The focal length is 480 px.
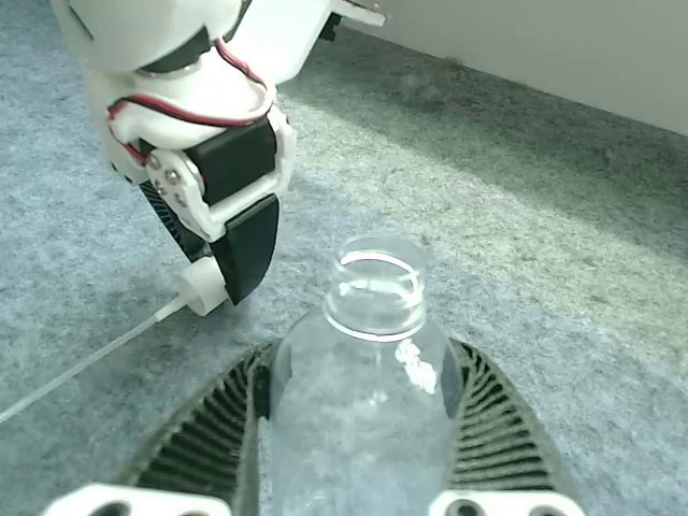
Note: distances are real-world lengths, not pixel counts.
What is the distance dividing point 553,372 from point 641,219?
0.14m

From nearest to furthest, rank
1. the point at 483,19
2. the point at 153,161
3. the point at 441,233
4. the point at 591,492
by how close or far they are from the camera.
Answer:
the point at 153,161, the point at 591,492, the point at 441,233, the point at 483,19

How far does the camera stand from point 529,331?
0.23 meters

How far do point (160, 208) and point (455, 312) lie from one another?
0.14 m

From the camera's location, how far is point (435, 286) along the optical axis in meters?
0.25

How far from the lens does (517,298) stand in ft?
0.81

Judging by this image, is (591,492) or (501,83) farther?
(501,83)

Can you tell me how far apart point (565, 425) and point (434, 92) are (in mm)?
294

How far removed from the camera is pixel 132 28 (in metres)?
0.13

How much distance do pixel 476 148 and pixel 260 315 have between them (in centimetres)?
20.5

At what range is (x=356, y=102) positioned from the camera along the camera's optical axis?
1.272 feet

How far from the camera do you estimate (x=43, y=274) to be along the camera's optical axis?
0.24 meters

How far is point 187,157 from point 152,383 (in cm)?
10.2

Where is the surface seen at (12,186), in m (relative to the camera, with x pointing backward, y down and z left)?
(-0.287, -0.043, 0.204)

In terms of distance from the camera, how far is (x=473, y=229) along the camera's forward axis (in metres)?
0.28

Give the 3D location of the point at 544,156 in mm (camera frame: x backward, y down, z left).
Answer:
(-344, -73, -133)

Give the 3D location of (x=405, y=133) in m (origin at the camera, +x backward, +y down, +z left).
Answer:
(-0.357, -0.092, -0.036)

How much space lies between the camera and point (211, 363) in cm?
20.9

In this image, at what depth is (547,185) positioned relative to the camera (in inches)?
12.55

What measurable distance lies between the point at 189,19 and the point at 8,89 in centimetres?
33.4

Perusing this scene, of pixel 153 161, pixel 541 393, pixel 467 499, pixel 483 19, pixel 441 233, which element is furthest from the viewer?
pixel 483 19

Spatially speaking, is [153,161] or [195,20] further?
[153,161]

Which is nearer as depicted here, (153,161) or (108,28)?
(108,28)
